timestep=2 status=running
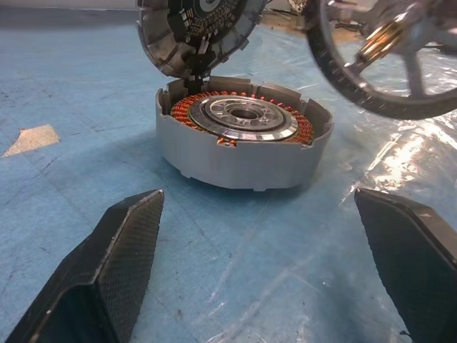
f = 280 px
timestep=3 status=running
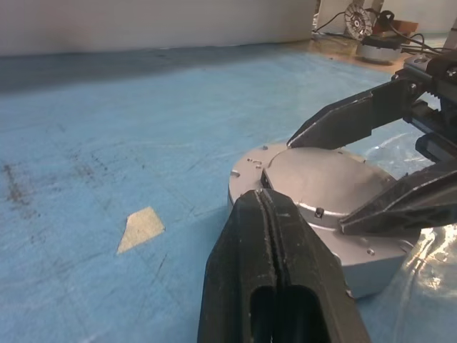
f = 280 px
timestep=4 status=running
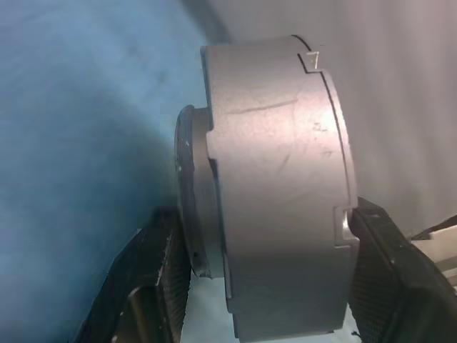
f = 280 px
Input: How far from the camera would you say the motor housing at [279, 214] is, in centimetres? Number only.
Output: 7
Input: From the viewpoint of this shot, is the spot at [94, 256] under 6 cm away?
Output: No
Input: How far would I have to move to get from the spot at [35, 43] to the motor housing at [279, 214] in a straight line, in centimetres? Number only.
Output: 12
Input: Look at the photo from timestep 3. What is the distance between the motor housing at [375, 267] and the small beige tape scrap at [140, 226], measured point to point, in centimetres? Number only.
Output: 12
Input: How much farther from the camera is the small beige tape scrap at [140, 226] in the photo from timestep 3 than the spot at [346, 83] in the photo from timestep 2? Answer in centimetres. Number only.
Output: 3
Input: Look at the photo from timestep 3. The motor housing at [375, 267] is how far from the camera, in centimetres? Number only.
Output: 11
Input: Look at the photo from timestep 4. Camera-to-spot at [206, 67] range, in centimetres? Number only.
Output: 8
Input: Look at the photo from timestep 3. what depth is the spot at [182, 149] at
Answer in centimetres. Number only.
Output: 24
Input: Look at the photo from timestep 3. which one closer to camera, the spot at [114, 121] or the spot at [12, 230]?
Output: spot at [12, 230]
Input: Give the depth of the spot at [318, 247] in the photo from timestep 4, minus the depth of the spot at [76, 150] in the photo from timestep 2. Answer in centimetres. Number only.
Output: -8
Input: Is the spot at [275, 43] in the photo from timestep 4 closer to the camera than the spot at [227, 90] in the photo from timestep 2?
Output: Yes
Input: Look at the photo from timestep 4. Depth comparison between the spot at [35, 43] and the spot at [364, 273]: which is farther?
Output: spot at [35, 43]
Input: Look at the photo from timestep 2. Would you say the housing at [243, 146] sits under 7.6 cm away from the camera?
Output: No
